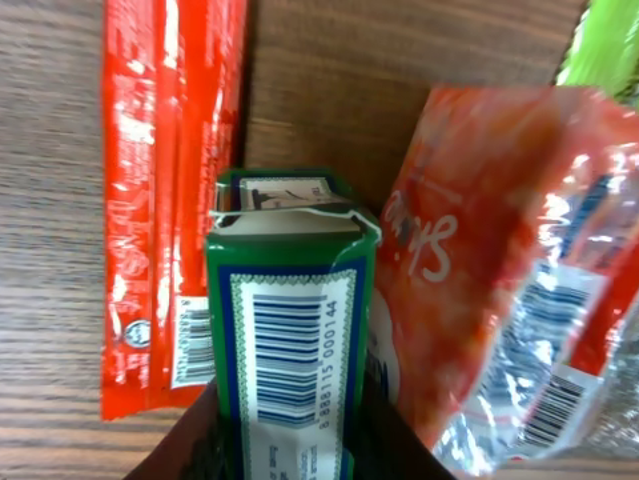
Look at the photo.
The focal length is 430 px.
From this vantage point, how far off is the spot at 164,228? ~102 millimetres
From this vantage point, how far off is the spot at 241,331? ~62 millimetres
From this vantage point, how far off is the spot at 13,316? ~109 millimetres
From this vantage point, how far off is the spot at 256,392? ~66 millimetres
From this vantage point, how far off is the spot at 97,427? ~127 millimetres
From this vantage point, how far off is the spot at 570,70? ~117 millimetres
